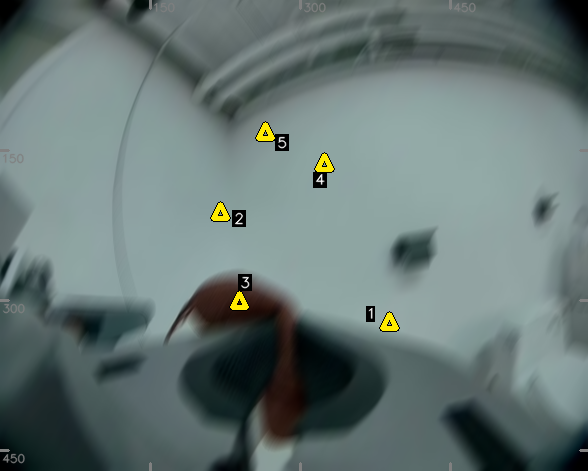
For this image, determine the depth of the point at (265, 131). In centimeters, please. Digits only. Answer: 112.8
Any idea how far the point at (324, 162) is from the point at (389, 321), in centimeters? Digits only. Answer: 97.9
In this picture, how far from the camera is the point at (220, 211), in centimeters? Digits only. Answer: 102.2
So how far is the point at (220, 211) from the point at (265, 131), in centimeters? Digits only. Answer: 74.2
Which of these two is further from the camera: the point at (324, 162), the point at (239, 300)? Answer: point at (324, 162)
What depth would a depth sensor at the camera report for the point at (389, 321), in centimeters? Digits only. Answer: 68.1
